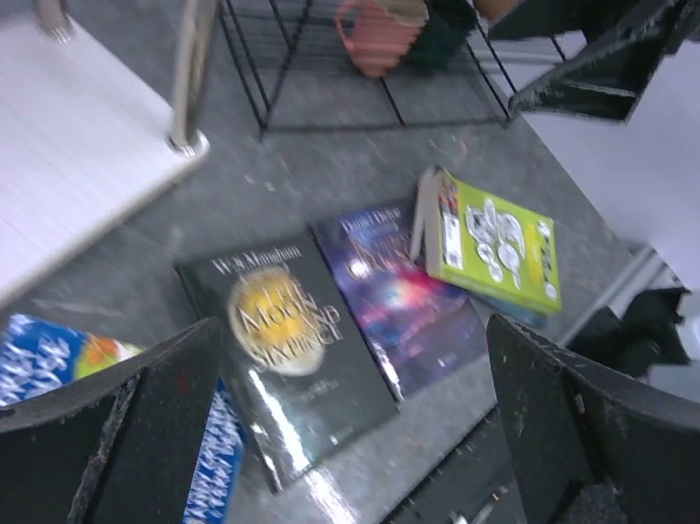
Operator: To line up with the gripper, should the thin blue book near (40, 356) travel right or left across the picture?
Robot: right
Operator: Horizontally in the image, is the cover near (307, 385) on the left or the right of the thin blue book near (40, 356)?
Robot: right
